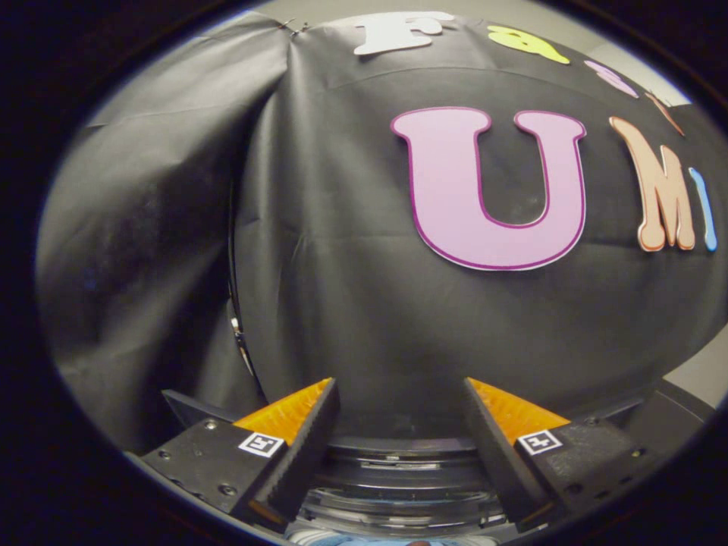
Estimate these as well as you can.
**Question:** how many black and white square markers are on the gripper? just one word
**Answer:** two

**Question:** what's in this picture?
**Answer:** a fisheye view past two gripper fingers of a black cloth backdrop with colorful cutout letters stuck on it, including a big pinkish-purple u.

**Question:** What's the distance to the wall cloth near (339, 288) from the camera position, in millimetres? A rough figure will do.
**Answer:** 368

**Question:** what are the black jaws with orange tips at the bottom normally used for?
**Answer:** gripping and picking things up

